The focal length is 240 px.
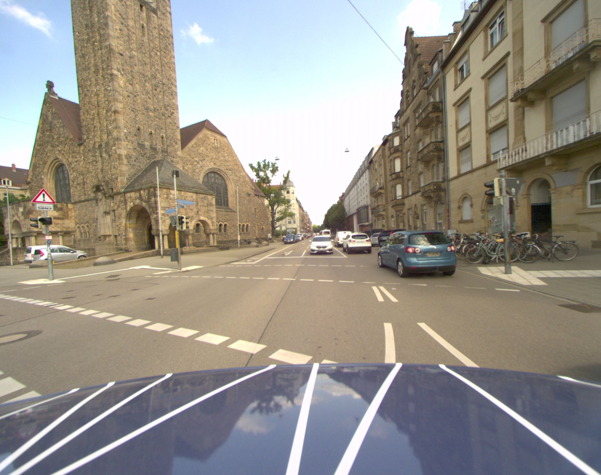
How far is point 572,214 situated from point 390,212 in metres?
28.5

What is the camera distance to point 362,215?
59762 millimetres

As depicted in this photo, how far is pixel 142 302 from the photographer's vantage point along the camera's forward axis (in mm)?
7295

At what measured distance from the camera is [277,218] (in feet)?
240

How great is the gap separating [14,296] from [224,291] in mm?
8351

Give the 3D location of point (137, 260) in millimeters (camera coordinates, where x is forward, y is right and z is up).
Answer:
(22030, -13867, -1947)

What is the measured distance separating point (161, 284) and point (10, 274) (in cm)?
1709

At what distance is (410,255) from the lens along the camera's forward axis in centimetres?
716

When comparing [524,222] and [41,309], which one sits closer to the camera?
[41,309]

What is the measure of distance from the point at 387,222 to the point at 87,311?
3871 cm

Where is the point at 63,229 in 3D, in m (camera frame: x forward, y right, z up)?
(30.53, -27.38, 0.88)

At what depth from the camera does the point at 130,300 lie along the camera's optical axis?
7.81 metres

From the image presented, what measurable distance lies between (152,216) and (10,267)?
13.7 meters

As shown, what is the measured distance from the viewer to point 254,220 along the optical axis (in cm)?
4696

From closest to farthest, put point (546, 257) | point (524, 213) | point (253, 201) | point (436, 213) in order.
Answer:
point (546, 257)
point (524, 213)
point (436, 213)
point (253, 201)

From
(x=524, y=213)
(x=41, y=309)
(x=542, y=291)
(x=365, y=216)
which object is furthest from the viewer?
(x=365, y=216)

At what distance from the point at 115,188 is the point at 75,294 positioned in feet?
71.0

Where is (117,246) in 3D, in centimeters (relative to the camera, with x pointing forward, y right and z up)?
(2743, -1922, -98)

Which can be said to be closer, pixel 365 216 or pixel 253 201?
pixel 253 201

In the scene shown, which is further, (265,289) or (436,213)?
(436,213)

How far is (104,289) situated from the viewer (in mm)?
10207

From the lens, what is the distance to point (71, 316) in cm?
639

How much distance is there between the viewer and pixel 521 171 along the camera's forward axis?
1296cm
